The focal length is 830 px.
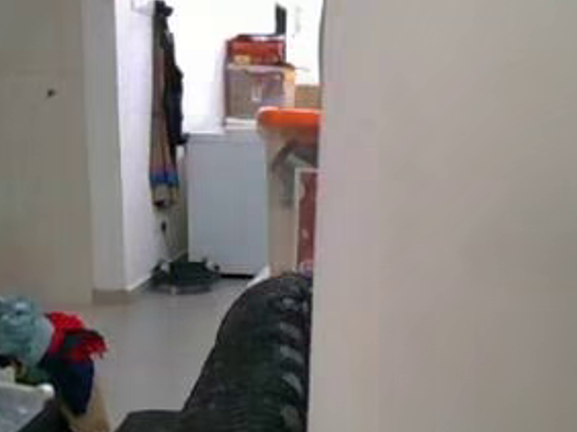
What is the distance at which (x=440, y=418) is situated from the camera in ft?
0.189

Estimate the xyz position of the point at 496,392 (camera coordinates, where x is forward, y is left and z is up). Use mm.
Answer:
(57, -15, -13)

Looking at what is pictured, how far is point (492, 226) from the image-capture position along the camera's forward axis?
58mm

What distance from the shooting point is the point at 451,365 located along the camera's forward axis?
58mm

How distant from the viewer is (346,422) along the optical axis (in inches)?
2.42

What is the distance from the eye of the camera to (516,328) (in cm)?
5.7

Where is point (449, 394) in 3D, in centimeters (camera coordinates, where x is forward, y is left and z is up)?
(5.8, -1.2, -1.3)

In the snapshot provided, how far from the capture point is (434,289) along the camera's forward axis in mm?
57

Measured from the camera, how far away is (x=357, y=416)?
0.061 meters

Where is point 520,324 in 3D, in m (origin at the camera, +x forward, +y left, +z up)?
(0.057, -0.016, -0.008)

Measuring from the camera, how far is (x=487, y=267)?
0.057 m

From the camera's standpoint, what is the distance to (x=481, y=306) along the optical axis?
5.7 cm
